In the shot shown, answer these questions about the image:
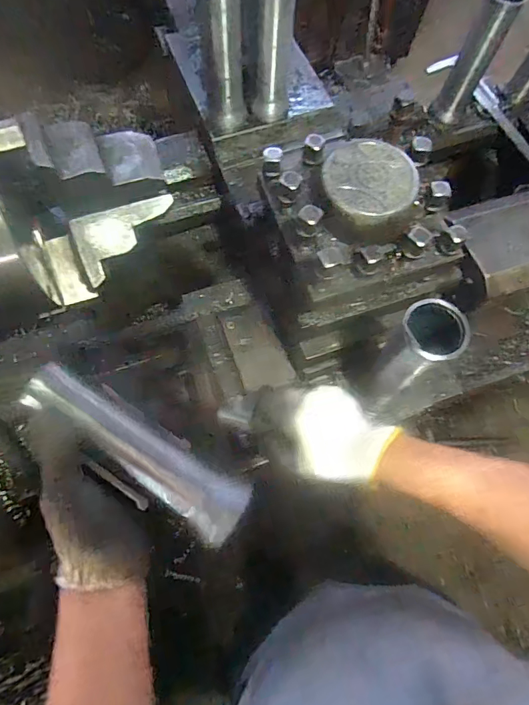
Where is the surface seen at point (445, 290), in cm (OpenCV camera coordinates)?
(22.3, -7.6, 54.1)

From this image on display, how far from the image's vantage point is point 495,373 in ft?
1.796

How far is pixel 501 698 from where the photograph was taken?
0.242m

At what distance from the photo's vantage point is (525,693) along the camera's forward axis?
0.239 metres

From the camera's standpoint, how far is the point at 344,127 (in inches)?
30.75

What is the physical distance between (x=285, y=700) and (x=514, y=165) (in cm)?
88.4

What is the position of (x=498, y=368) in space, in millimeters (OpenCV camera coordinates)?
(291, 20, 551)

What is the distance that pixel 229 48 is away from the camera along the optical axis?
49.7 cm

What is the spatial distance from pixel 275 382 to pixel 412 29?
5.634 feet

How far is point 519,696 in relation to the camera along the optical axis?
238 millimetres

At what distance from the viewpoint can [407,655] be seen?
0.310 m

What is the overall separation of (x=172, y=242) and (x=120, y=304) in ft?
0.429

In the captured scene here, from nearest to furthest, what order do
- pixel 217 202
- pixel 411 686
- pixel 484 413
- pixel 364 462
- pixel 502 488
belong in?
pixel 411 686, pixel 502 488, pixel 364 462, pixel 217 202, pixel 484 413

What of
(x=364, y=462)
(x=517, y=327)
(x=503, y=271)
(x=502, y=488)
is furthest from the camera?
(x=517, y=327)

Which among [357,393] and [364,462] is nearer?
[364,462]

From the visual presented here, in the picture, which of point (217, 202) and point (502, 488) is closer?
point (502, 488)

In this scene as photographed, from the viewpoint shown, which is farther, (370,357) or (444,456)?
(370,357)

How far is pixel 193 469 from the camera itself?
1.142 ft

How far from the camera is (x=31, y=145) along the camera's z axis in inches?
14.34

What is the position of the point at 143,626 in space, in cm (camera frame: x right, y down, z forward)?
(-9.4, 21.2, 34.1)

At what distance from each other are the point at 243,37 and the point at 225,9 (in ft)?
0.129

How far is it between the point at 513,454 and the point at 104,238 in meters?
1.466

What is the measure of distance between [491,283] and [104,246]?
0.420m
